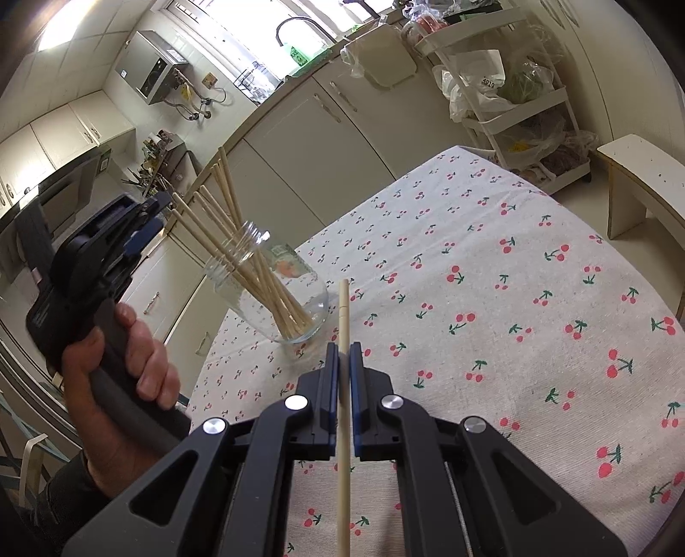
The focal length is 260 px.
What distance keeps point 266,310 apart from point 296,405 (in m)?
0.171

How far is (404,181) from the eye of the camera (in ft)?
1.148

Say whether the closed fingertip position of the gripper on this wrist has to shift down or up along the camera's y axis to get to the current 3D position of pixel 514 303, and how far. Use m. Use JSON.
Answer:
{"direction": "up", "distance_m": 0.027}

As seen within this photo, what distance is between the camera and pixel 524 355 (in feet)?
0.356

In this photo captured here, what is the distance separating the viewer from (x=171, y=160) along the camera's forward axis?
1.361 m

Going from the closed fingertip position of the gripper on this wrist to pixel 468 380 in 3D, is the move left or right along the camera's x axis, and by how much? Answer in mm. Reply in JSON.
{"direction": "right", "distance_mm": 65}

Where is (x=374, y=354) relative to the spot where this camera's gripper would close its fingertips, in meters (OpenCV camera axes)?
(0.021, 0.013, 0.057)

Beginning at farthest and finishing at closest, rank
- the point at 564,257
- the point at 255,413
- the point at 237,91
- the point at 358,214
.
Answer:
the point at 237,91 > the point at 358,214 > the point at 255,413 > the point at 564,257

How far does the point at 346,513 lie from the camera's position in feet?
0.280

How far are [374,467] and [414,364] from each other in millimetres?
68

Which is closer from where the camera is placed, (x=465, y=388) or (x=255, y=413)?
(x=465, y=388)

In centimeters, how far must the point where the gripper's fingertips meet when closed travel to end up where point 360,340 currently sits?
7.9

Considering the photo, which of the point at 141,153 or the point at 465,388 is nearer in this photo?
the point at 465,388

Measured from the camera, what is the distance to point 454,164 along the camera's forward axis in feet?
0.942

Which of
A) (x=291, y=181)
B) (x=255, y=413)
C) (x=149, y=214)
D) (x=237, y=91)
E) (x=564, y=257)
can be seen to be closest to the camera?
(x=564, y=257)

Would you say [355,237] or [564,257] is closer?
[564,257]

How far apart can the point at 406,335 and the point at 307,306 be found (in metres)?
0.105

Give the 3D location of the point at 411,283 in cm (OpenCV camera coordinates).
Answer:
(5.4, -0.3, 21.0)

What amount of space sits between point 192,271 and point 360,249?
1.331m

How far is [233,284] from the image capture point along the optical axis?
8.54 inches

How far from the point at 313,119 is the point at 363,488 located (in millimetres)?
1016

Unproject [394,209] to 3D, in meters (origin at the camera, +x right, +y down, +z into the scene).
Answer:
(0.062, -0.096, 0.315)

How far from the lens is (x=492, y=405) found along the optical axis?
0.342 ft

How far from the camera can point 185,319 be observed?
116.8 centimetres

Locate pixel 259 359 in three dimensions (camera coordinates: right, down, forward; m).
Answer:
(-0.100, 0.085, 0.291)

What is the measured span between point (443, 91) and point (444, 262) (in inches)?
27.31

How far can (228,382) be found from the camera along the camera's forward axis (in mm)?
301
